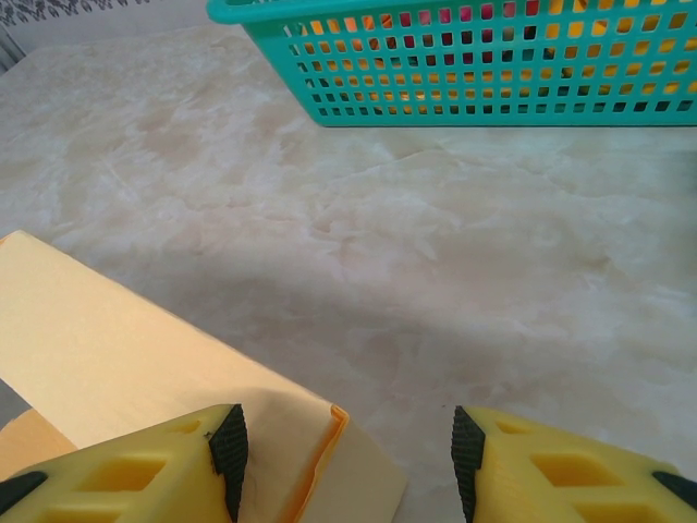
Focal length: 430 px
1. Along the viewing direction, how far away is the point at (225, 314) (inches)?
9.7
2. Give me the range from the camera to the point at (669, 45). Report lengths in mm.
211
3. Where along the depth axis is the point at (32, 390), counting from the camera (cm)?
11.3
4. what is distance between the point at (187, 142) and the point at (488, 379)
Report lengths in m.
0.314
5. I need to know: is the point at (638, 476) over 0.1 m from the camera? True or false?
False
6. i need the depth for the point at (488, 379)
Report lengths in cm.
19.1
